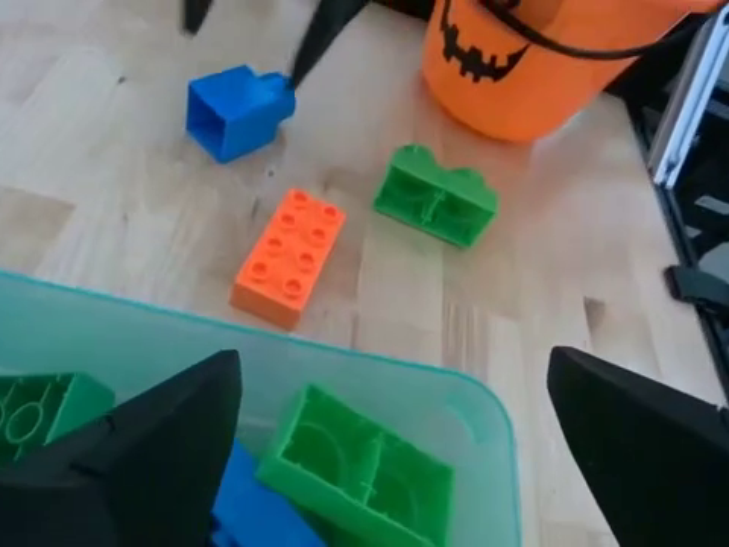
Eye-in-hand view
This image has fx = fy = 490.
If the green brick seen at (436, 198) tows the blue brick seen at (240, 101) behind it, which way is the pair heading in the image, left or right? Right.
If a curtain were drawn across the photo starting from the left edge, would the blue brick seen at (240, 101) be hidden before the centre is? Yes.
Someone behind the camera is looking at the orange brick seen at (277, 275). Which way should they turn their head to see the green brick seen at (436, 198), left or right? Right.
